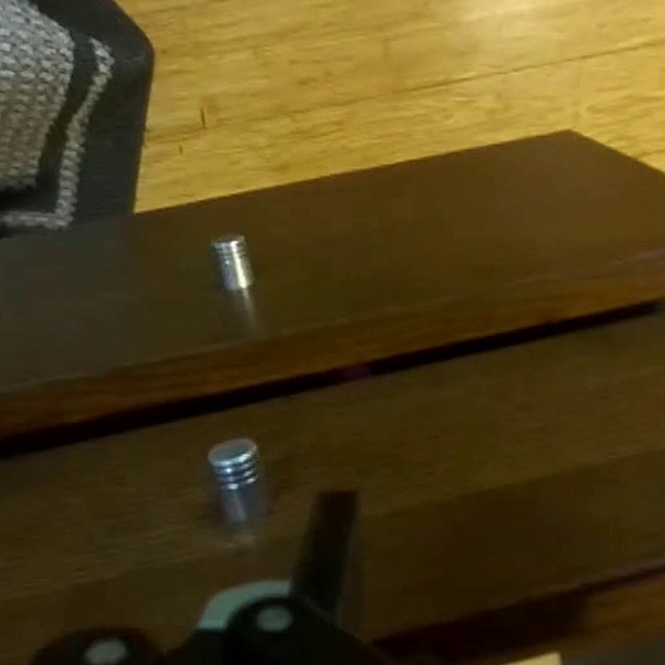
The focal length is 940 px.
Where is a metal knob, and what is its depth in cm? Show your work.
Position in the image: (236, 461)
Opposite edges: (229, 441), (250, 519)
Apparent size = √((250 − 229)² + (519 − 441)²) = 81 px
True size ≈ 2.0 cm
Distance = focal length × true size ÷ apparent size = 940 × 2.0 ÷ 81 = 23.2 cm
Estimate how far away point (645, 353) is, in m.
0.274
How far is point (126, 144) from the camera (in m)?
1.169
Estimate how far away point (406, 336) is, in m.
0.285
